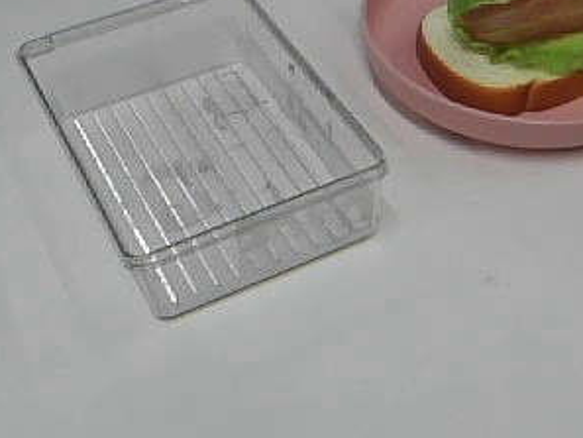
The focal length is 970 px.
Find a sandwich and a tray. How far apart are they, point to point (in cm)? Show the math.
Sandwich: at (544, 30), depth ≈ 55.4 cm
Tray: at (224, 167), depth ≈ 53.6 cm
Offset in the image plane ≈ 19.7 cm
Depth offset = 55.4 − 53.6 = 1.8 cm
Straight-line distance = √(offset in the image plane² + depth offset²) = √(19.7² + 1.8²) = 19.8 cm
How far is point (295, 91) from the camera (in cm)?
53.5
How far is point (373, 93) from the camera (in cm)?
57.5
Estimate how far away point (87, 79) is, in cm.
56.0
